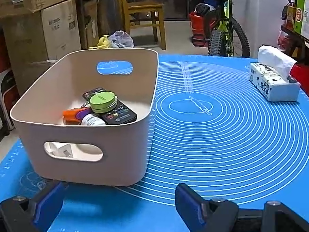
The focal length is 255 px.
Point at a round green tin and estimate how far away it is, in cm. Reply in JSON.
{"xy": [103, 103], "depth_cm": 45.7}
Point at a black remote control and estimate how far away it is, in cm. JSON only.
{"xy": [120, 115], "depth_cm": 45.1}
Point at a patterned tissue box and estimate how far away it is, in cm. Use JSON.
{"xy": [274, 81], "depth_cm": 51.6}
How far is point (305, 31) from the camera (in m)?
1.003
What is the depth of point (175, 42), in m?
2.498
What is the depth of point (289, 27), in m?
1.213
